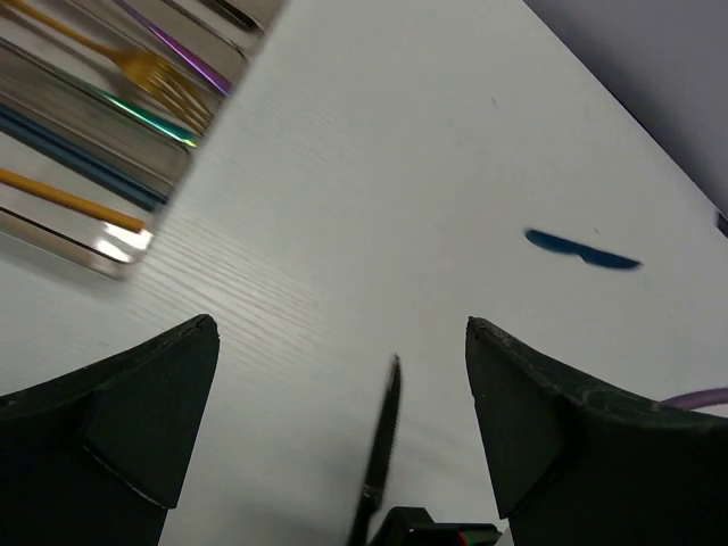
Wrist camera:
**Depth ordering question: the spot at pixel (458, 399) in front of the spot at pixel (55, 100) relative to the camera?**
nope

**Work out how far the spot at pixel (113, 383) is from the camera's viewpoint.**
about 8.9 centimetres

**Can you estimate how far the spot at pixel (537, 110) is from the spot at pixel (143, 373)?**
about 54.7 centimetres

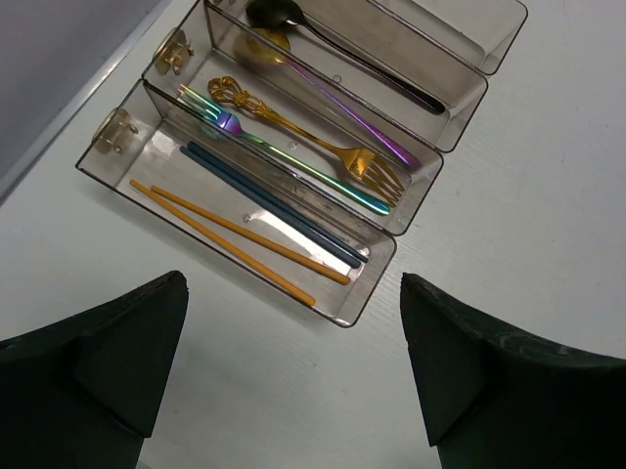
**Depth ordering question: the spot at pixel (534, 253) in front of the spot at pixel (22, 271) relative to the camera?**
nope

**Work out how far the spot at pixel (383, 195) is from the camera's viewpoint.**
about 34.7 centimetres

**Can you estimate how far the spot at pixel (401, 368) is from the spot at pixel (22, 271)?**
about 33.1 centimetres

